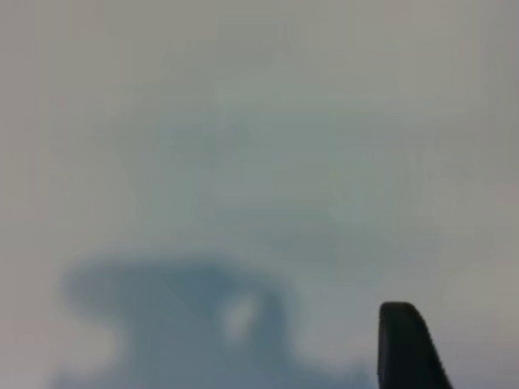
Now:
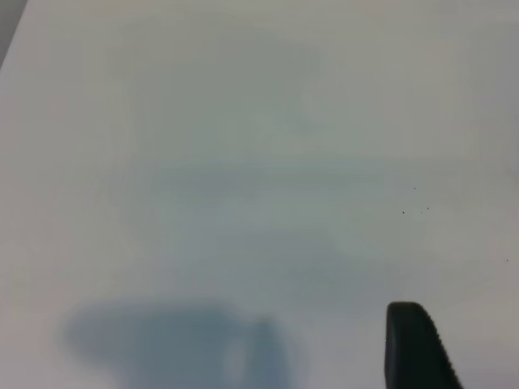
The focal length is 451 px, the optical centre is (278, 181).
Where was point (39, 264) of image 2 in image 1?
[30, 234]
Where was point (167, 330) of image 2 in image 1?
[164, 302]
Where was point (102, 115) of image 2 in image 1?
[90, 74]
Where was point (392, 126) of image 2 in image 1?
[398, 87]
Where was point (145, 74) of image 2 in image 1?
[134, 29]
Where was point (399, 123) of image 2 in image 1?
[406, 84]
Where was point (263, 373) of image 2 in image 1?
[262, 345]
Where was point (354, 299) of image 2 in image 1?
[354, 271]
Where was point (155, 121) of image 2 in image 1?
[147, 81]
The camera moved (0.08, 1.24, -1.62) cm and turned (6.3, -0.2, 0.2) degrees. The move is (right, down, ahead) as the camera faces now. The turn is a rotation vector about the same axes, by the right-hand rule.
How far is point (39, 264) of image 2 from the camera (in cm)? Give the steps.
Same point in image 1: (30, 234)
Lens distortion: small
Corrected for the turn = (30, 234) rotated by (-6.3, 0.2, -0.2) degrees = (28, 286)
Disparity in y = 286 − 264 = 22 px
Pixels from centre = 286 − 181 = 105 px
Depth = (focal length × move down − pixels from centre × move ahead) ÷ disparity = (451 × 1.24 − 105 × (-1.62)) ÷ 22 = (559.24 − (-170.1)) ÷ 22 = 729.34 ÷ 22 = 33.2 cm
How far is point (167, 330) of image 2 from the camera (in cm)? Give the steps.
Same point in image 1: (164, 302)
Lens distortion: small
Corrected for the turn = (164, 302) rotated by (-6.3, 0.2, -0.2) degrees = (162, 357)
Disparity in y = 357 − 330 = 27 px
Pixels from centre = 357 − 181 = 176 px
Depth = (focal length × move down − pixels from centre × move ahead) ÷ disparity = (451 × 1.24 − 176 × (-1.62)) ÷ 27 = (559.24 − (-285.12)) ÷ 27 = 844.36 ÷ 27 = 31.3 cm
